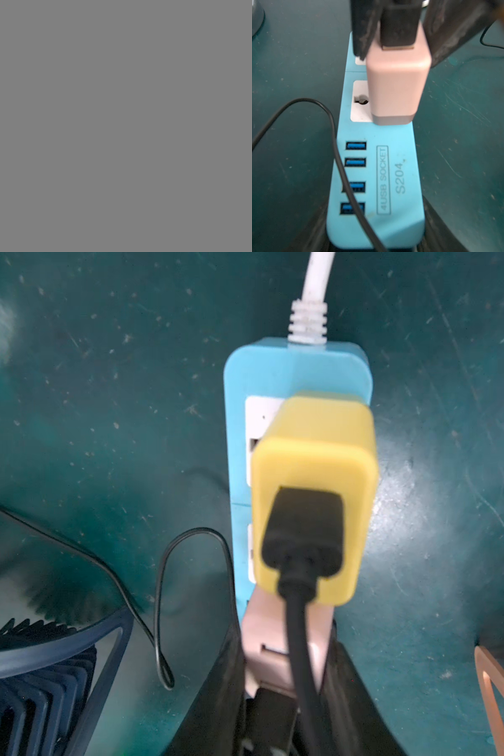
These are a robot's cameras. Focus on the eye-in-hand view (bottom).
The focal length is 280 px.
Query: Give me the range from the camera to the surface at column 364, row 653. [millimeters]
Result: 196 mm
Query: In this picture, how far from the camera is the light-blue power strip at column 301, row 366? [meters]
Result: 0.09 m
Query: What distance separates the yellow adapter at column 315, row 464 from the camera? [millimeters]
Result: 62 mm
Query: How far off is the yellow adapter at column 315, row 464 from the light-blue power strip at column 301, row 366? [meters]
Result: 0.04 m
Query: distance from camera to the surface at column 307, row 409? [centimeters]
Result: 7 cm
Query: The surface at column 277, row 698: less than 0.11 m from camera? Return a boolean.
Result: True
